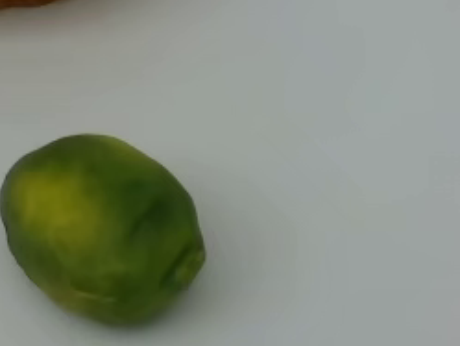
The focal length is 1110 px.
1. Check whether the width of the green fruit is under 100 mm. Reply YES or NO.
YES
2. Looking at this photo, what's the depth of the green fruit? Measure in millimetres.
386 mm
